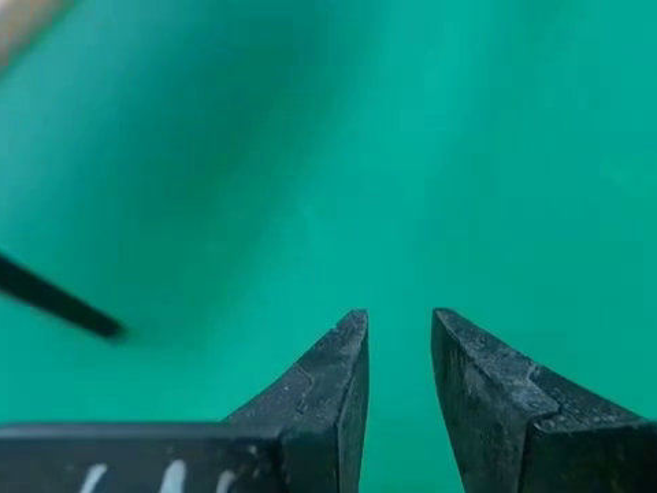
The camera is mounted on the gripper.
d(the surface at (x=604, y=165), the surface at (x=141, y=243)) - 0.290 meters
d(the surface at (x=104, y=415), the surface at (x=181, y=358)) - 0.043 meters
farther target (the surface at (x=88, y=390), the surface at (x=604, y=165)) - the surface at (x=604, y=165)
